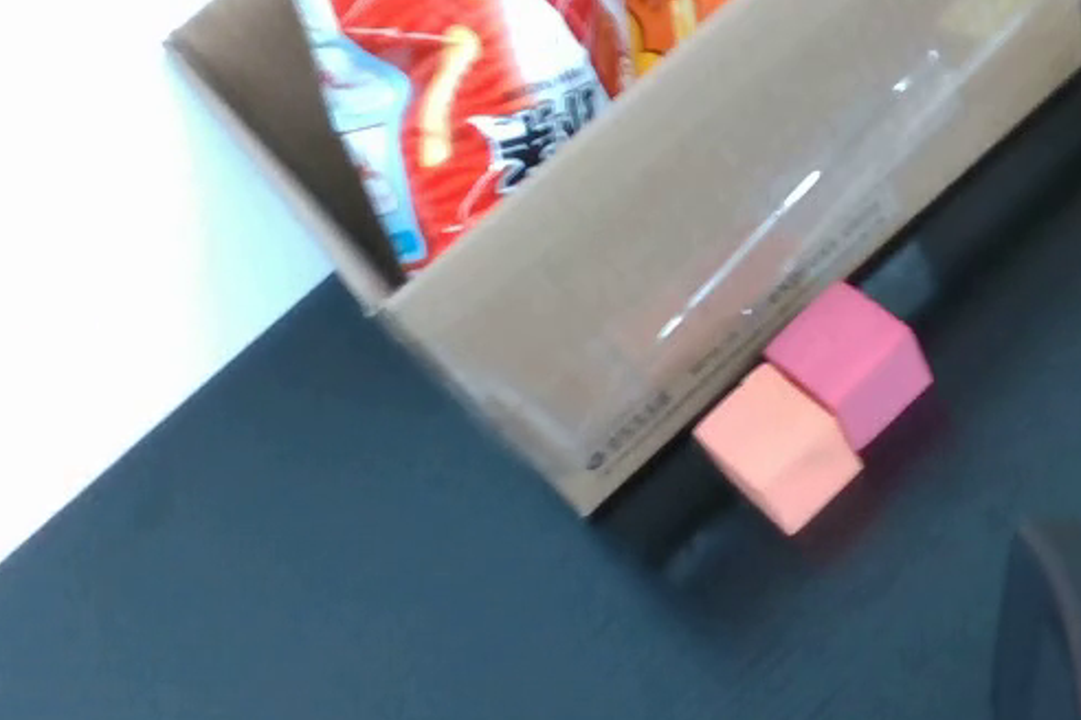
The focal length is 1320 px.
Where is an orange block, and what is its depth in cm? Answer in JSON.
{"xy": [778, 446], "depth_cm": 44.8}
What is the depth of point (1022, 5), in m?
0.486
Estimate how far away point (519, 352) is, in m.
0.429
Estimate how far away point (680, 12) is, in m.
0.509
